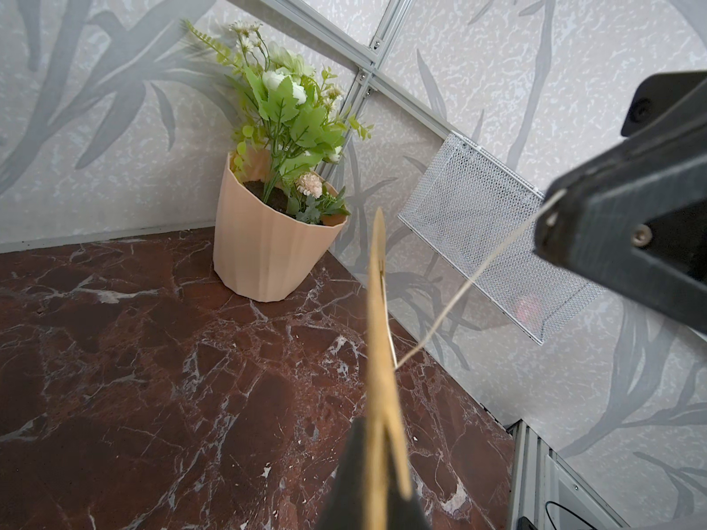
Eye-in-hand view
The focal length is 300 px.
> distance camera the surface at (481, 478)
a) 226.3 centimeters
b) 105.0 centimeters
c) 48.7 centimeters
c) 48.7 centimeters
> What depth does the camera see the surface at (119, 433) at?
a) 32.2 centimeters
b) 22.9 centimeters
a) 32.2 centimeters
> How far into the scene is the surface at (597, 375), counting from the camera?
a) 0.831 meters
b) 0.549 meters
b) 0.549 meters
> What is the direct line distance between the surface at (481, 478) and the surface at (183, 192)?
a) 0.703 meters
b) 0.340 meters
a) 0.703 meters
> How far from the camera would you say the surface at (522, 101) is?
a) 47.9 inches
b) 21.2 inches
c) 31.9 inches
b) 21.2 inches
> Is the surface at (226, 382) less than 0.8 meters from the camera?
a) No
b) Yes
b) Yes
